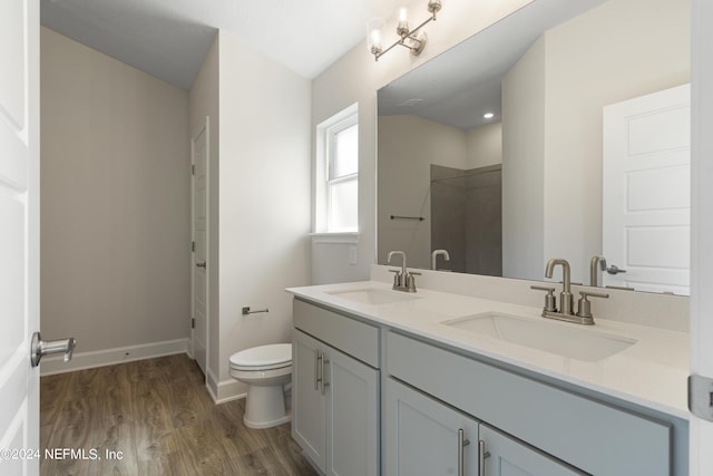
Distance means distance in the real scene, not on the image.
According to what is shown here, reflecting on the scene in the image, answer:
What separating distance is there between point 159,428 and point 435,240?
6.43 feet

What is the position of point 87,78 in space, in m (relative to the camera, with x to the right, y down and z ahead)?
(-2.37, -1.40, 3.15)

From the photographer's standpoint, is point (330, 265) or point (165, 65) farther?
point (165, 65)

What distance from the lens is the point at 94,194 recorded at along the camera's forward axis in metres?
3.19

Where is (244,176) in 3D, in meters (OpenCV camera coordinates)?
(-0.81, -0.45, 2.60)

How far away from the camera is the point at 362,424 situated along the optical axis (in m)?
1.32

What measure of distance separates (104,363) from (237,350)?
156 centimetres

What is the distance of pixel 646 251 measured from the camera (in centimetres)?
107

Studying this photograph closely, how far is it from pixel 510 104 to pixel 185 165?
3.17m

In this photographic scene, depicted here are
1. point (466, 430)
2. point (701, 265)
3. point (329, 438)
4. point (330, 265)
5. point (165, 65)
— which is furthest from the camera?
point (165, 65)

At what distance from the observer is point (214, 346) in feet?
8.57

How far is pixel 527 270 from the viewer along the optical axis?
1.39 metres

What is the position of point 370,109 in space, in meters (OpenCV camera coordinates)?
(0.09, -0.80, 2.23)

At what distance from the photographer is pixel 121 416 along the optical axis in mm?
2287

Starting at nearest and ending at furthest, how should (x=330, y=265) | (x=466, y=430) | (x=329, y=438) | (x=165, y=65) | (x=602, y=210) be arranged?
(x=466, y=430), (x=602, y=210), (x=329, y=438), (x=330, y=265), (x=165, y=65)

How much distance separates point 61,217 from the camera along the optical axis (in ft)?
10.1

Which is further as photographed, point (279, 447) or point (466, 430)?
point (279, 447)

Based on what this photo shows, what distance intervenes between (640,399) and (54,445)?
269 centimetres

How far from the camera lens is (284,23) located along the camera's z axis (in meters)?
2.34

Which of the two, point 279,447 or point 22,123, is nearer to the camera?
point 22,123

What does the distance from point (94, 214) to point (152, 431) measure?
2081 millimetres

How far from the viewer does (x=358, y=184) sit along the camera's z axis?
7.70 feet

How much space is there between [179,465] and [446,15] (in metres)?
2.58
